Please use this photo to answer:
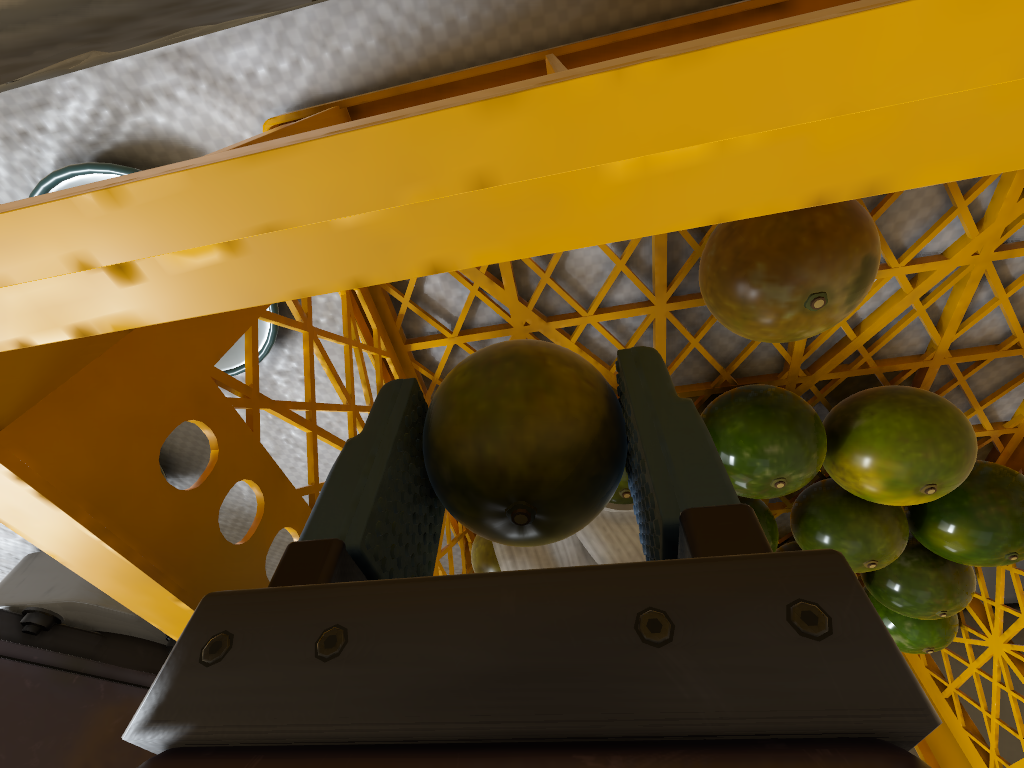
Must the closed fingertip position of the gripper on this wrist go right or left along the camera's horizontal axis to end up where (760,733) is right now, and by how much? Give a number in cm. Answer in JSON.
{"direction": "right", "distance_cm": 2.2}

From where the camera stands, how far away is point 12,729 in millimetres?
294

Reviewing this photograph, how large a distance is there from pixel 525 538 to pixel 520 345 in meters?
0.046

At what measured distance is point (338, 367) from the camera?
245 millimetres

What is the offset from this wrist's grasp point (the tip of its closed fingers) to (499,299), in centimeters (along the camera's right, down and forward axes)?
(-1.0, -4.8, 7.9)

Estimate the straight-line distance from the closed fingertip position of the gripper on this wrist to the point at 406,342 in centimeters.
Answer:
11.7

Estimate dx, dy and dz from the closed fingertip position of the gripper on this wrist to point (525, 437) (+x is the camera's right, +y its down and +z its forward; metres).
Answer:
(-0.001, 0.002, -0.035)

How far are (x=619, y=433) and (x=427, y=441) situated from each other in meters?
0.046

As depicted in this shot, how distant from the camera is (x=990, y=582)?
1408 mm

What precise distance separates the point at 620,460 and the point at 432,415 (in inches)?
1.83

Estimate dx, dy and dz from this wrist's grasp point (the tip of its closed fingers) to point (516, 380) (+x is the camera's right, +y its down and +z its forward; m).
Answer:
(-0.003, -0.010, -0.031)

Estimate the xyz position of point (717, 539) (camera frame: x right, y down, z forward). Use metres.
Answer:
(0.031, 0.024, 0.069)

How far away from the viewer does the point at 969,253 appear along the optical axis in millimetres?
190

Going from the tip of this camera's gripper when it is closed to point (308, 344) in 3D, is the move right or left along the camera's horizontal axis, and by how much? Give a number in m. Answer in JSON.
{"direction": "left", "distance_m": 0.074}

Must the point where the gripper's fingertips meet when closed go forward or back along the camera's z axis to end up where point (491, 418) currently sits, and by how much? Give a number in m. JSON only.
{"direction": "back", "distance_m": 0.033}

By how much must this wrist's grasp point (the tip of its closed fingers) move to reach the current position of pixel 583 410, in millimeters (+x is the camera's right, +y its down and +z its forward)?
(12, -3, -31)

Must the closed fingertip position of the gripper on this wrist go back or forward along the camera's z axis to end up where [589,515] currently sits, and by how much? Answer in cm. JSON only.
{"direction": "back", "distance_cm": 2.3}

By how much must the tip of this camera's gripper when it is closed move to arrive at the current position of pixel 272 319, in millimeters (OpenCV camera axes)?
(-77, -29, 8)

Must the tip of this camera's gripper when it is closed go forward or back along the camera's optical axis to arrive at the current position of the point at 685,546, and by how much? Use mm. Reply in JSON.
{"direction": "back", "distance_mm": 59}

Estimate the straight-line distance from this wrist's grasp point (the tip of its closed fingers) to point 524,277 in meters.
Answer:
0.098
